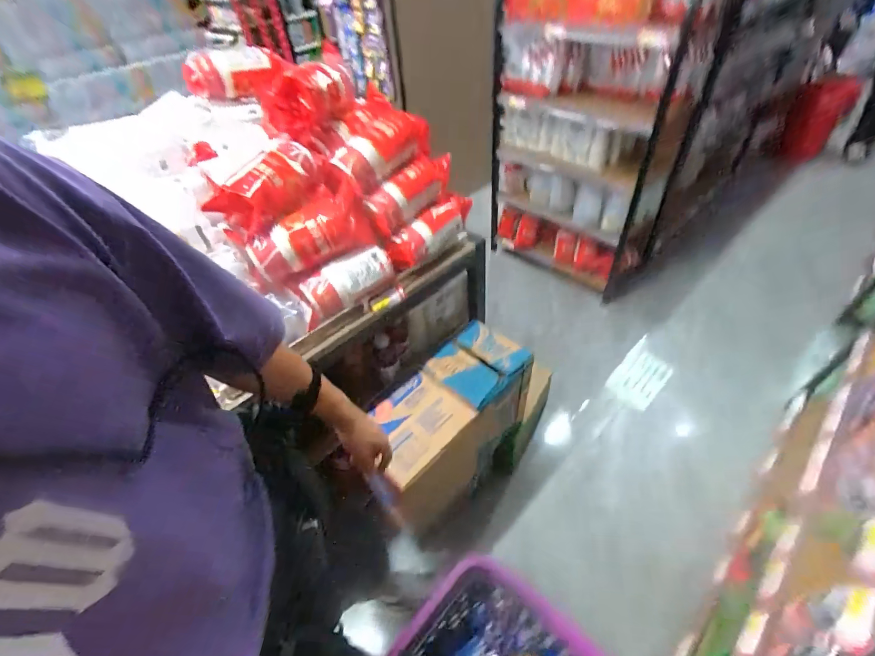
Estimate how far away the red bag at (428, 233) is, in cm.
99.8
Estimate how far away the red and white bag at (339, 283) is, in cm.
88.6
